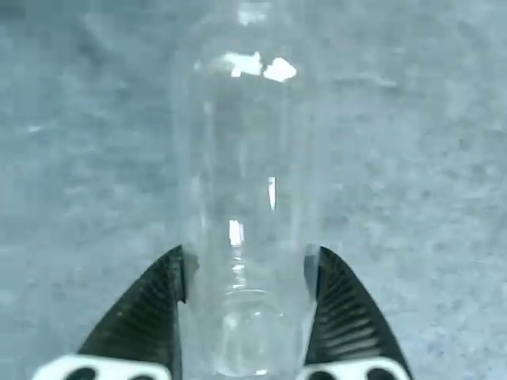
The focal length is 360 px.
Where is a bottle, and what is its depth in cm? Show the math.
Pixel: (245, 87)
Endpoints: (180, 192), (320, 185)
Apparent span = sqrt((320 - 180)^2 + (192 - 185)^2) = 140 px
Actual span: about 5.6 cm
Distance = focal length * actual span / apparent span = 360 * 5.6 / 140 = 14.4 cm
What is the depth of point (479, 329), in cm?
16.5
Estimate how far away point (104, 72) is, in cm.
12.8
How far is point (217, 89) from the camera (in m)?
0.133
